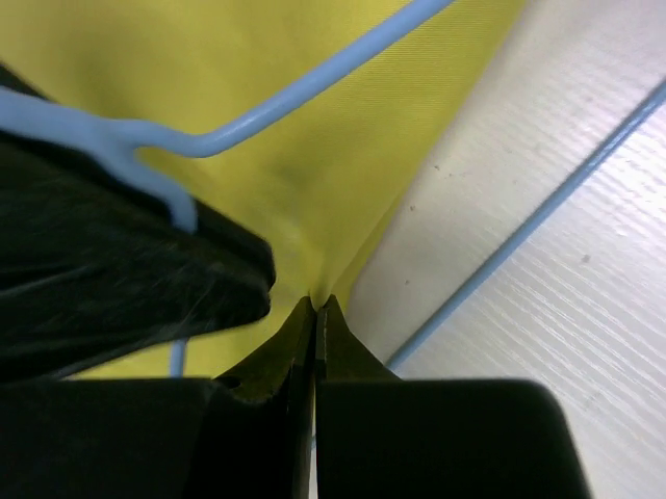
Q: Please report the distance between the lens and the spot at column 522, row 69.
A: approx. 138 mm
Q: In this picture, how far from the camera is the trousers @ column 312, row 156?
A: approx. 161 mm
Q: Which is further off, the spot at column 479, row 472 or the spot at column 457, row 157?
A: the spot at column 457, row 157
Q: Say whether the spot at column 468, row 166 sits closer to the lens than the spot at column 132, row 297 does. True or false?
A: false
